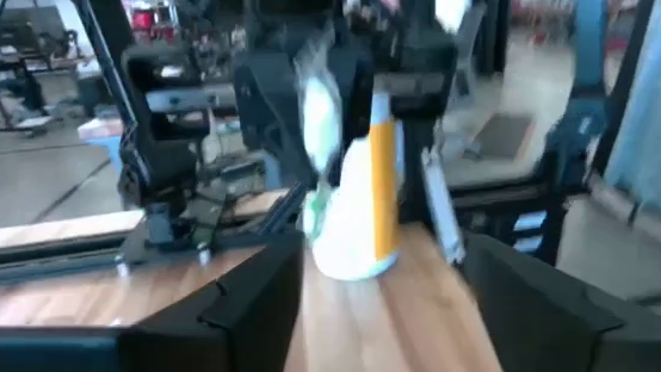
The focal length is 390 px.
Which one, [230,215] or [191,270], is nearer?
[191,270]

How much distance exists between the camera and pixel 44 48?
4.821 metres

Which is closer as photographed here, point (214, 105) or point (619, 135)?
point (214, 105)

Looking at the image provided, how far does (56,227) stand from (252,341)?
29.74 inches

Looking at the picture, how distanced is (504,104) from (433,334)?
420.8 centimetres

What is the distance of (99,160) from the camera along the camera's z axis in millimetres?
3946

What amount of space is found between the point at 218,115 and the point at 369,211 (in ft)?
0.802

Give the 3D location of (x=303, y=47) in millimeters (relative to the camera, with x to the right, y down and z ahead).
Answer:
(-15, -78, 217)

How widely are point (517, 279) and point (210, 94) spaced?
192mm

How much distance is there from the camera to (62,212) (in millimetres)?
2826

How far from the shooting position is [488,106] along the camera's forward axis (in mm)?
3992

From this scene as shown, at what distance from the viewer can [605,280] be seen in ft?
5.389

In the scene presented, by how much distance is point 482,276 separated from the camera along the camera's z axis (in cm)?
9.4

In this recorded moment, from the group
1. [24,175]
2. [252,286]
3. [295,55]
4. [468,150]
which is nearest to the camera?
[252,286]

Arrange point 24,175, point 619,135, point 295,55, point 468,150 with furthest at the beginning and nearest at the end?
point 24,175 > point 468,150 > point 619,135 > point 295,55

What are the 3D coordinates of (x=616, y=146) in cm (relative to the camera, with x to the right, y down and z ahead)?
(166.6, -23.4, 214.5)

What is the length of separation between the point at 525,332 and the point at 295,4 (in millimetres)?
196

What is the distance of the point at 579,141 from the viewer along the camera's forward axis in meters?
0.540

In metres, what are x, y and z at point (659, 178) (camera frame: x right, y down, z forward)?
(1.715, -0.041, 1.901)

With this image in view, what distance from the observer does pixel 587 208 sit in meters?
2.260

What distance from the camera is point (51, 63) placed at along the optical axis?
4912 millimetres

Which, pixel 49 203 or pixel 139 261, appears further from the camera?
pixel 49 203

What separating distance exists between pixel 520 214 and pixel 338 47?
1.547 feet
